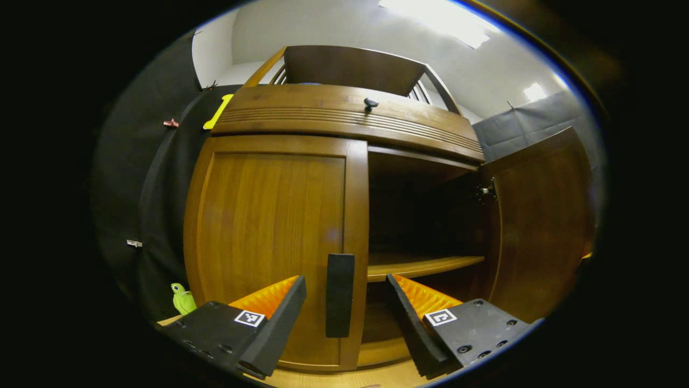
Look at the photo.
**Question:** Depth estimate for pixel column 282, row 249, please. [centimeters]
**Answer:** 20.1 centimeters

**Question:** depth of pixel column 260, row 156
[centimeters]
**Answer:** 22.8 centimeters

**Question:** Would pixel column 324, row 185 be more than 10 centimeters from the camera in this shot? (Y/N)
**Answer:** Y

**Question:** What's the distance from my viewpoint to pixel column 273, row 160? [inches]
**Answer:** 9.0 inches

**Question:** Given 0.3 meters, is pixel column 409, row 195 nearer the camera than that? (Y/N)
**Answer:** N

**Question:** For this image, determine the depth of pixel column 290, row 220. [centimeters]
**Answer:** 21.2 centimeters

